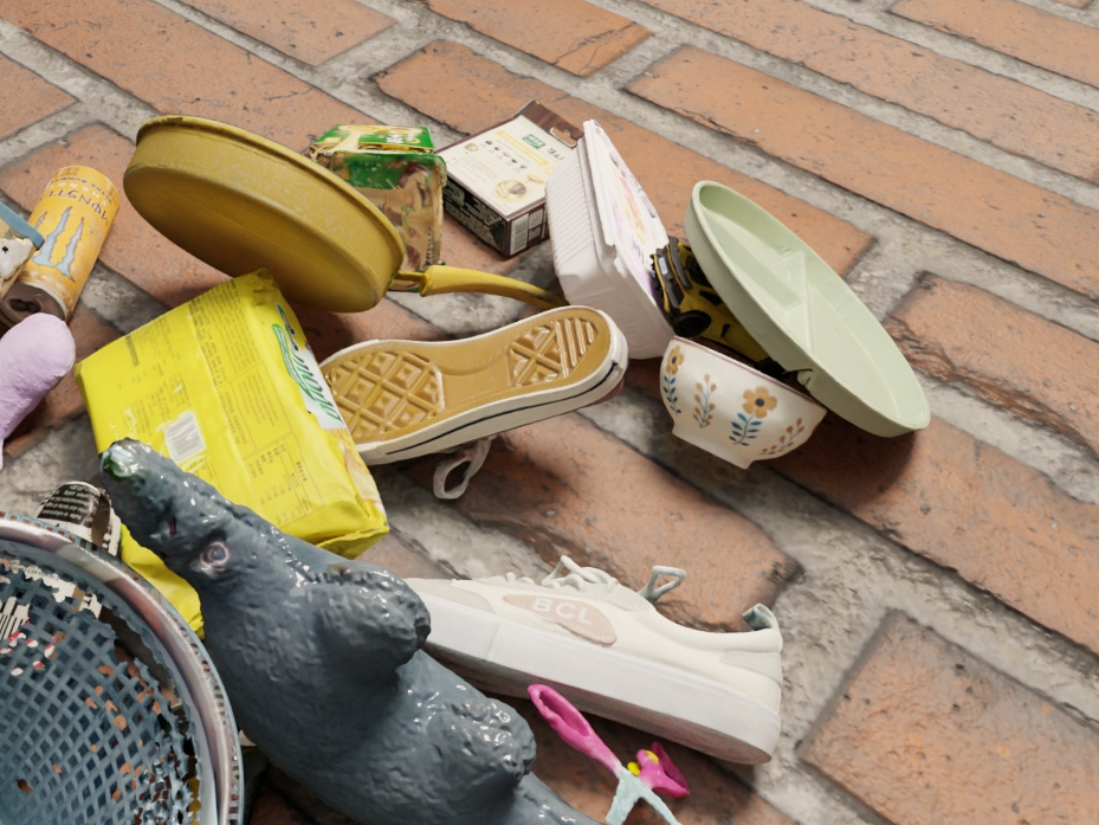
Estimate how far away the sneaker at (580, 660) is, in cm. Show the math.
Edge pixels: (406, 579), (781, 691)
Physical span across the view ≈ 22.1 cm
Span in pixels = sqrt((781 - 406)^2 + (691 - 579)^2) = 391 px
Focal length ≈ 1090 px
Distance = focal length * physical span / span in pixels = 1090 * 22.1 / 391 = 61.6 cm
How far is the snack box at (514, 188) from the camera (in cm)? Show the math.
Edge pixels: (521, 109), (520, 253)
Physical span across the view ≈ 12.4 cm
Span in pixels = sqrt((521 - 520)^2 + (253 - 109)^2) = 144 px
Distance = focal length * physical span / span in pixels = 1090 * 12.4 / 144 = 93.9 cm
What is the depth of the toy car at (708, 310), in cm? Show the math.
Edge pixels: (671, 237), (784, 381)
Physical span across the view ≈ 13.2 cm
Span in pixels = sqrt((784 - 671)^2 + (381 - 237)^2) = 183 px
Distance = focal length * physical span / span in pixels = 1090 * 13.2 / 183 = 78.6 cm
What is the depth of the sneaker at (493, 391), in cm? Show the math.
Edge pixels: (337, 408), (627, 358)
Physical span across the view ≈ 19.8 cm
Span in pixels = sqrt((627 - 337)^2 + (408 - 358)^2) = 294 px
Distance = focal length * physical span / span in pixels = 1090 * 19.8 / 294 = 73.4 cm
